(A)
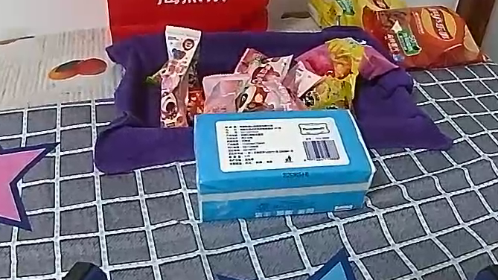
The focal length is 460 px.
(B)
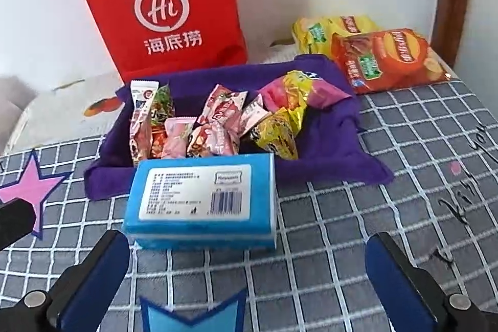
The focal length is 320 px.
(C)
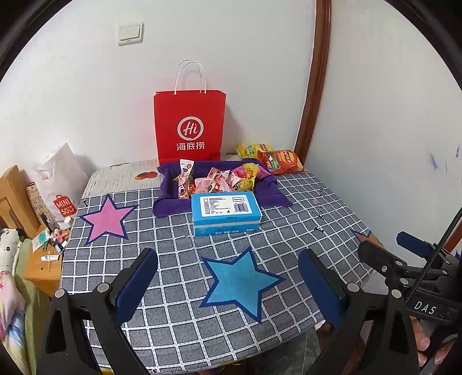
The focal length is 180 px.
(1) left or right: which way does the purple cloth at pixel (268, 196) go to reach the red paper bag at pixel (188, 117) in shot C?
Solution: left
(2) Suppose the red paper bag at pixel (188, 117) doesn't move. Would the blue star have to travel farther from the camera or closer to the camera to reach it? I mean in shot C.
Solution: farther
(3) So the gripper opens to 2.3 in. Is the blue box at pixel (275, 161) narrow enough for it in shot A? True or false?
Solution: false
